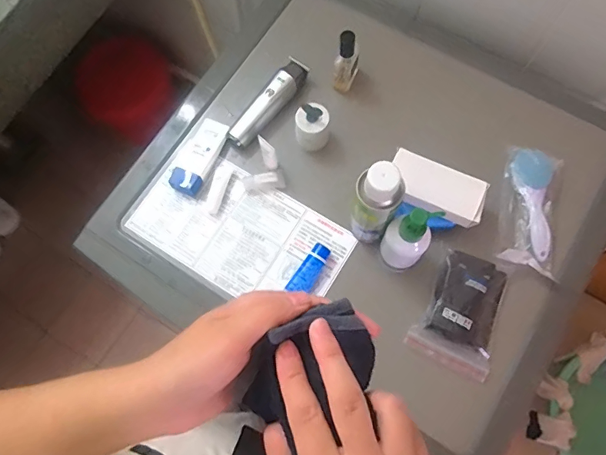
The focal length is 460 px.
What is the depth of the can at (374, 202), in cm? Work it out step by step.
Edge pixels: (394, 164), (354, 235)
Actual span ~ 9.2 cm
Span in the image = sqrt((394 - 354)**2 + (235 - 164)**2) = 81 px
Depth = focal length * actual span / span in the image = 460 * 9.2 / 81 = 52.2 cm
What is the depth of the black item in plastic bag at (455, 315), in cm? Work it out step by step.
Edge pixels: (493, 263), (441, 364)
Actual span ~ 13.5 cm
Span in the image = sqrt((493 - 441)**2 + (364 - 263)**2) = 114 px
Depth = focal length * actual span / span in the image = 460 * 13.5 / 114 = 54.5 cm
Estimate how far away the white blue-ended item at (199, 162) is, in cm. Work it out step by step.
Edge pixels: (215, 120), (179, 192)
Actual span ~ 11.1 cm
Span in the image = sqrt((215 - 179)**2 + (192 - 120)**2) = 80 px
Depth = focal length * actual span / span in the image = 460 * 11.1 / 80 = 63.8 cm
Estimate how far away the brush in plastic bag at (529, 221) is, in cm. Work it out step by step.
Edge pixels: (533, 148), (525, 265)
Actual span ~ 14.7 cm
Span in the image = sqrt((533 - 525)**2 + (265 - 148)**2) = 117 px
Depth = focal length * actual span / span in the image = 460 * 14.7 / 117 = 57.8 cm
